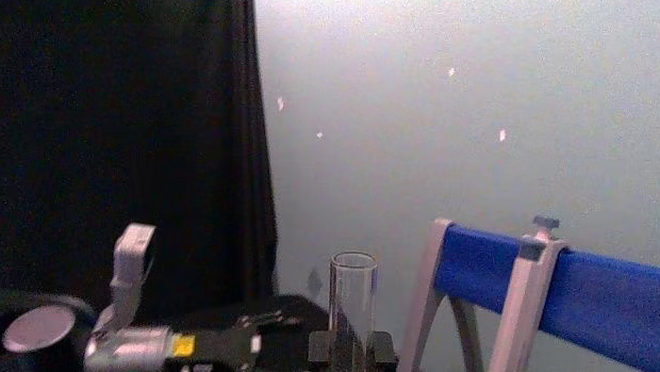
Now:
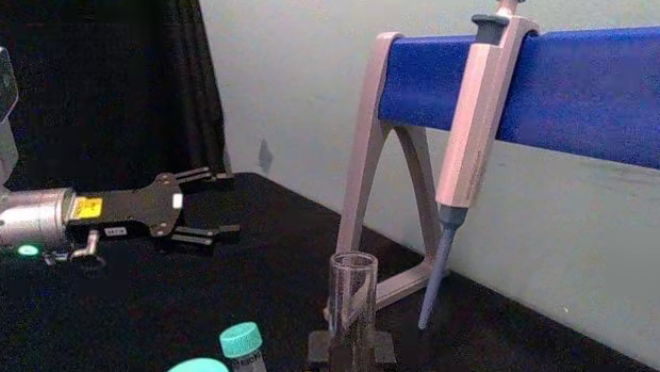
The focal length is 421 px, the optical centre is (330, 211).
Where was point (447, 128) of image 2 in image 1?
[496, 311]
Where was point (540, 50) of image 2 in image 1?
[571, 266]
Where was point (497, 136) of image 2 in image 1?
[539, 328]
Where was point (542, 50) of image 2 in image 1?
[573, 266]
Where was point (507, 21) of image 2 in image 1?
[544, 245]
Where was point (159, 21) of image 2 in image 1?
[232, 159]
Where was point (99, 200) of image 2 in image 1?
[191, 340]
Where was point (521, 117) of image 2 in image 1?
[558, 316]
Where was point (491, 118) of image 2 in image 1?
[534, 316]
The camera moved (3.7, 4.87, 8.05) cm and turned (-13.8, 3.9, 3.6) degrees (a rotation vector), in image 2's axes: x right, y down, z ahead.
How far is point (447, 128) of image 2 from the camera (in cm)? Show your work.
Same point in image 1: (496, 311)
Lens distortion: small
With the camera's turn undone = (496, 311) rotated by (13.8, -3.9, -3.6) degrees = (463, 198)
Disparity in y = 198 − 128 = 70 px
Pixels from centre = 198 − 211 = -13 px
Depth = (focal length × move down − pixels from centre × move ahead) / disparity = (421 × 4.87 − (-13) × 8.05) / 70 = (2050.27 − (-104.65)) / 70 = 2154.92 / 70 = 30.8 cm
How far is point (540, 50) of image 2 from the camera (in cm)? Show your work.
Same point in image 1: (571, 266)
Lens distortion: small
With the camera's turn undone = (571, 266) rotated by (13.8, -3.9, -3.6) degrees = (534, 150)
Disparity in y = 150 − 50 = 100 px
Pixels from centre = 150 − 211 = -61 px
Depth = (focal length × move down − pixels from centre × move ahead) / disparity = (421 × 4.87 − (-61) × 8.05) / 100 = (2050.27 − (-491.05)) / 100 = 2541.32 / 100 = 25.4 cm
